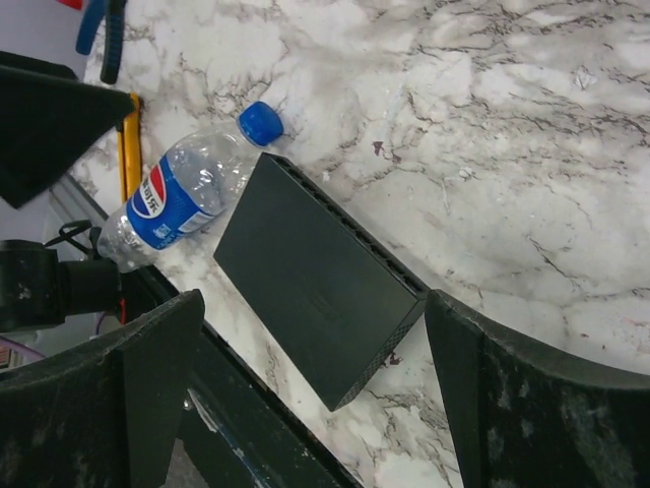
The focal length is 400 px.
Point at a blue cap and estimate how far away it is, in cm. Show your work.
Location: (260, 124)
Edge pixels: (246, 109), (276, 139)
Size in pixels = √((276 - 246)² + (139 - 109)²) = 42 px
Physical size ≈ 3.1 cm
Depth = focal length · physical size / size in pixels = 400 · 3.1 / 42 = 29.5 cm
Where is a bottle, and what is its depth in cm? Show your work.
Location: (199, 177)
Edge pixels: (162, 157), (218, 213)
Size in pixels = √((218 - 162)² + (213 - 157)²) = 79 px
Physical size ≈ 6.5 cm
Depth = focal length · physical size / size in pixels = 400 · 6.5 / 79 = 32.9 cm
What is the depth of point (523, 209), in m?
0.204
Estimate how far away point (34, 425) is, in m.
0.065
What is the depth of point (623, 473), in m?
0.053
